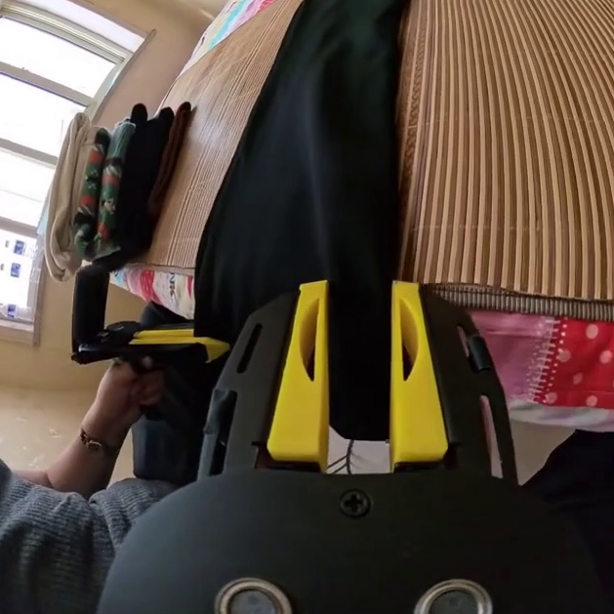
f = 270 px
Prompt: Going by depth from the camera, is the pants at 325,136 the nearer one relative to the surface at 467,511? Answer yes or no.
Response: no

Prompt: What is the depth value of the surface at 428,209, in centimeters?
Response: Looks like 15.6 cm.

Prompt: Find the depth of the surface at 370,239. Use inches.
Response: The depth is 6.5 in.

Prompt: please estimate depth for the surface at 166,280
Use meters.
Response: Estimated at 0.402 m.

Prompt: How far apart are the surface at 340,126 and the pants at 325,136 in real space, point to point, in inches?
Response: About 0.6 in, straight-line.

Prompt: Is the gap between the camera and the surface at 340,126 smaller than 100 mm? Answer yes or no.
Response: no

